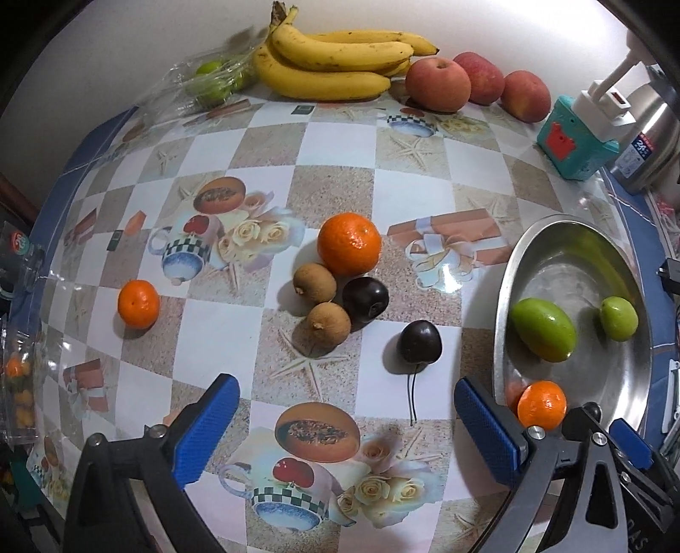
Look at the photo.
From this photo, how wide is the small orange at (348, 243) in inches? Just the number. Answer: 1.5
quick check: the steel bowl or the small orange at (348, 243) closer to cam? Answer: small orange
